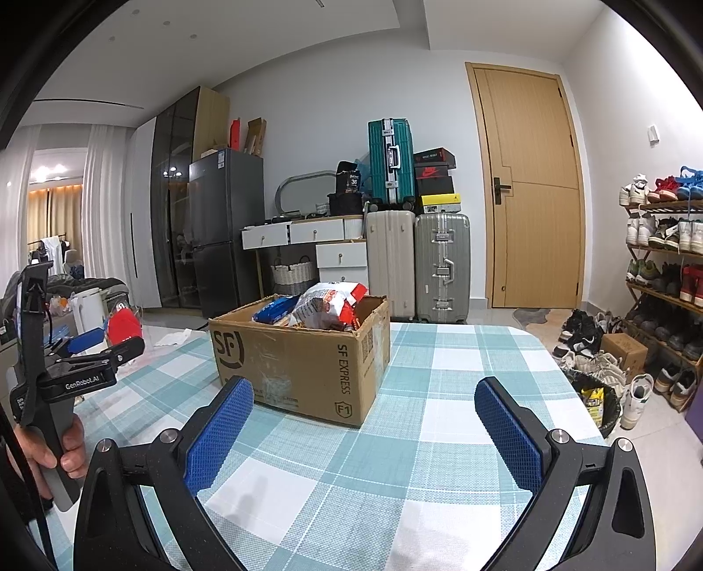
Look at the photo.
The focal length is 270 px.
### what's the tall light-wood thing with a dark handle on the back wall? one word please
door

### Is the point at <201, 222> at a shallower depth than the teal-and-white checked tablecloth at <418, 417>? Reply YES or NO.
NO

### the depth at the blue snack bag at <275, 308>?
36 centimetres

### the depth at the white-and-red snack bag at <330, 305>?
29 centimetres

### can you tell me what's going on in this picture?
a gripper with blue pads faces a table where an open cardboard box holds some packets, in a room with suitcases, a fridge and shoe shelves, while a hand holds another gripper on the left.

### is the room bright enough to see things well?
yeah, it's evenly lit and most things are easy to make out.

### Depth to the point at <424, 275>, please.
168 centimetres

